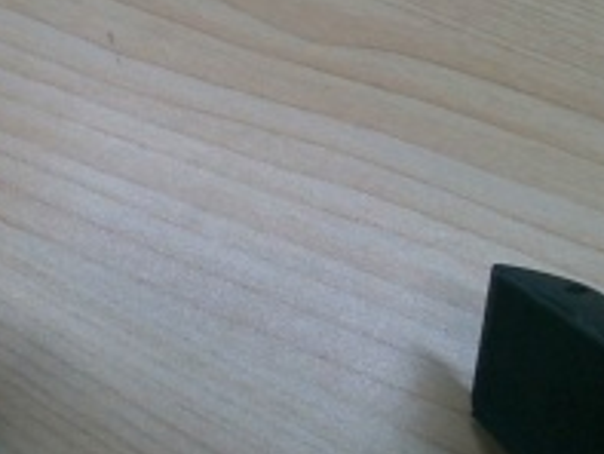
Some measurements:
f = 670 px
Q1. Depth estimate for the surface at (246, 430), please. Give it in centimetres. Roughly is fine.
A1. Roughly 10 cm from the viewpoint.

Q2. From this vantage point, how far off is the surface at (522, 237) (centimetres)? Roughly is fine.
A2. About 13 cm from the camera.

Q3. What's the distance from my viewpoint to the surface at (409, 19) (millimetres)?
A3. It's about 153 mm away.

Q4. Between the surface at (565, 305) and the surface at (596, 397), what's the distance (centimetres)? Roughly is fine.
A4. About 1 cm apart.

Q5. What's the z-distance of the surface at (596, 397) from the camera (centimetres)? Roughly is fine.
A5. I'd estimate 8 cm.

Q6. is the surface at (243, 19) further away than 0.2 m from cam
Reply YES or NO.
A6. NO.

